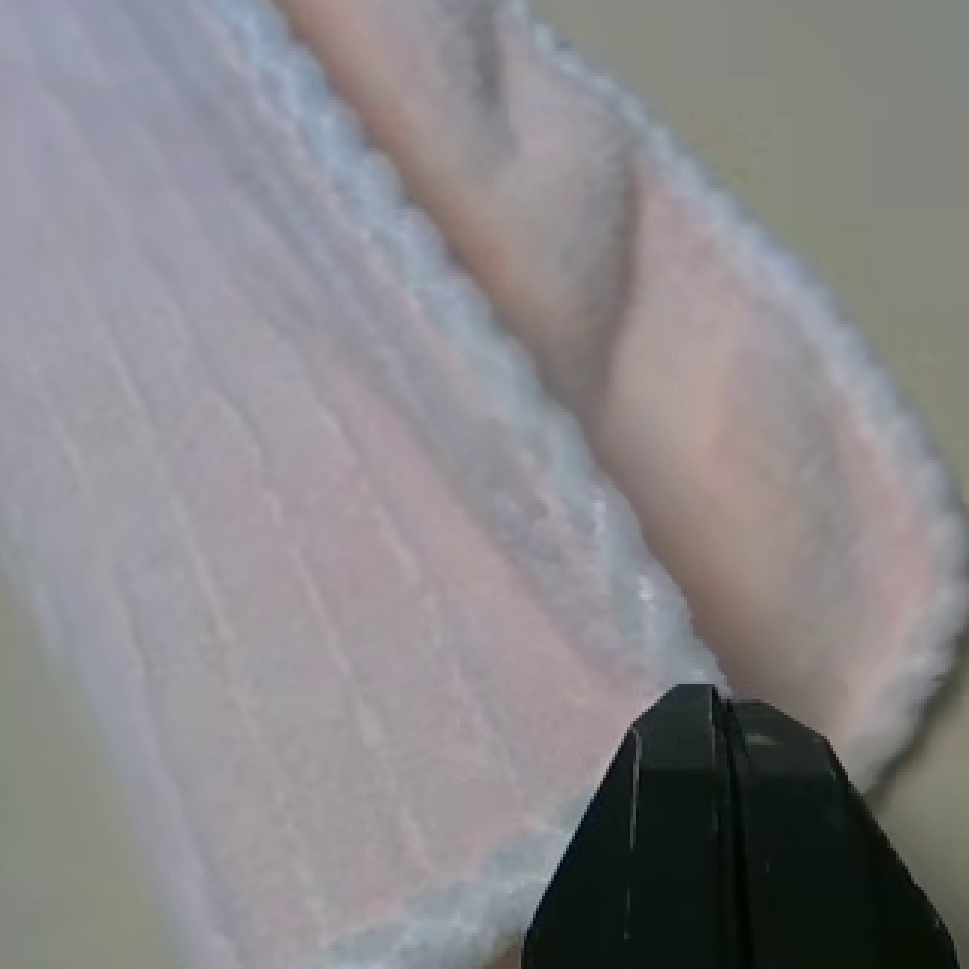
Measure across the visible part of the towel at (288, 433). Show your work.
Physical size ≈ 13.1 cm
Edges: (6, 554), (758, 233)
Size in pixels = sqrt((758 - 6)^2 + (554 - 233)^2) = 818 px
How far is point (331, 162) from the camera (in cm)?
19.2
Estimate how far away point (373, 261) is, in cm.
18.4
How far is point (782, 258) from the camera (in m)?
0.184
